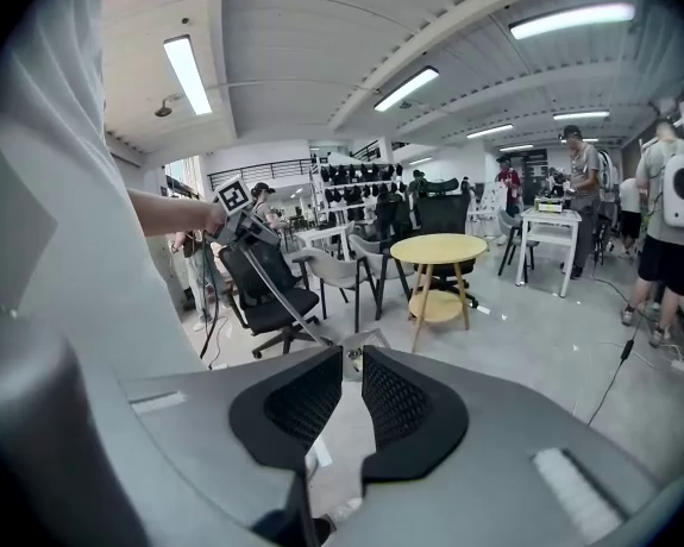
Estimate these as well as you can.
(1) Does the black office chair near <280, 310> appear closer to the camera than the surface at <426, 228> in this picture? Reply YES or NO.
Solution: YES.
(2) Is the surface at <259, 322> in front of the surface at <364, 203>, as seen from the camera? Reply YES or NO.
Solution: YES.
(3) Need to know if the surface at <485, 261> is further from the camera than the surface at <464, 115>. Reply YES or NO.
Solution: NO.
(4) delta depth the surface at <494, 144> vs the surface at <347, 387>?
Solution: 266cm.
